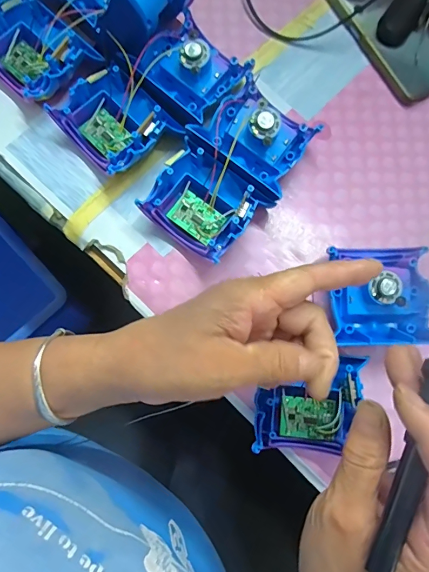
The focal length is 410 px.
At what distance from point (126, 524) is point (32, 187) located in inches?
11.14

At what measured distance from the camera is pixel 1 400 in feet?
0.843

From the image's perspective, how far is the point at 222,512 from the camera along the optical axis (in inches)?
16.48

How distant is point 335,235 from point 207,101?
165 mm

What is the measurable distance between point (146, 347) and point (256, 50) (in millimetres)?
328

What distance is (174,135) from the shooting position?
0.364m

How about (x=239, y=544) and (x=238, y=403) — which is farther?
(x=239, y=544)

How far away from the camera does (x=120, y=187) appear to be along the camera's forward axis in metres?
0.362

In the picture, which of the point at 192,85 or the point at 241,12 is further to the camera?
the point at 241,12

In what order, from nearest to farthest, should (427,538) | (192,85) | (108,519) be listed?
(427,538), (108,519), (192,85)

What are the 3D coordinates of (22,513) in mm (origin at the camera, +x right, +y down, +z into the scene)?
(-103, 122, 217)

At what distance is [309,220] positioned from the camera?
1.214 ft

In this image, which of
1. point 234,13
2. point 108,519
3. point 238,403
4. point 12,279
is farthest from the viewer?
point 12,279

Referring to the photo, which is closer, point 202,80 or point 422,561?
point 422,561

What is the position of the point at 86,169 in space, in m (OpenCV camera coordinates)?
(-0.116, -0.105, 0.367)

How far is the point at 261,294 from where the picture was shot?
0.224 metres

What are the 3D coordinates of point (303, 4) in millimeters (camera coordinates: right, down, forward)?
(91, -287, 415)

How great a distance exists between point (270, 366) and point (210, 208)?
170 millimetres

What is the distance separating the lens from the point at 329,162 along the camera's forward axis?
0.381m

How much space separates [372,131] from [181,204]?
202mm

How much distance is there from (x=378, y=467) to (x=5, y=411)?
22.8 centimetres

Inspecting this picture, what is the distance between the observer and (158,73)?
1.212 feet

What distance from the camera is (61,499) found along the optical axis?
9.41 inches
